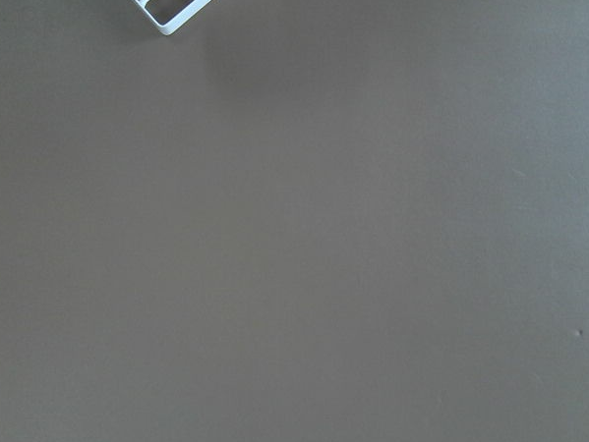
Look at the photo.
What's the depth of the spot at pixel (231, 53) in this frame (inches)? Just the number.
14.0

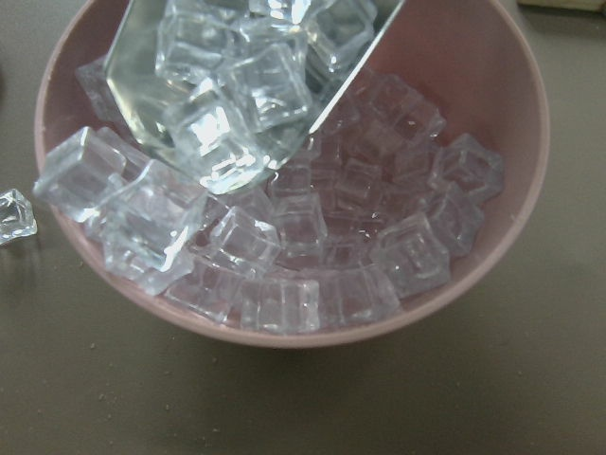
What's the depth of the spot at pixel (135, 373) in this frame (inches)? Just the number.
9.2

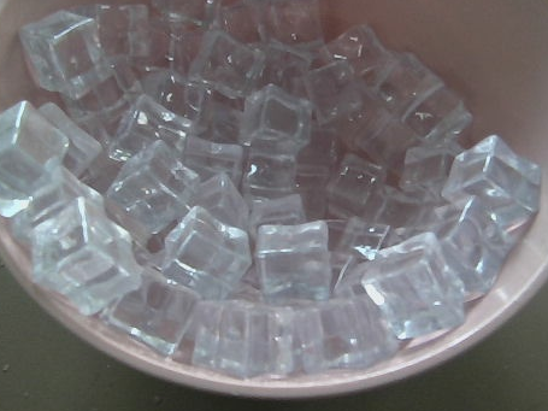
What's the depth of the spot at pixel (15, 147) in this frame (inches)? Just the number.
6.2

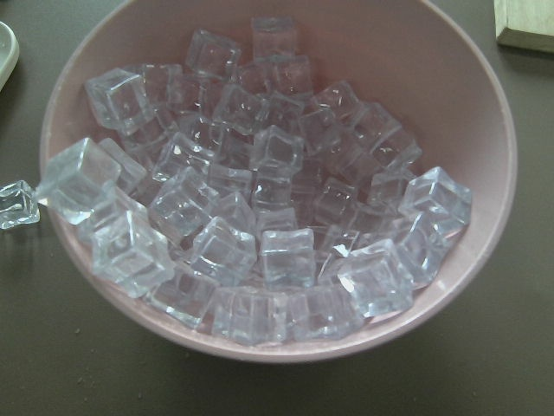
What's the depth of the spot at pixel (80, 364) in this frame (inches)? Just the number.
9.0

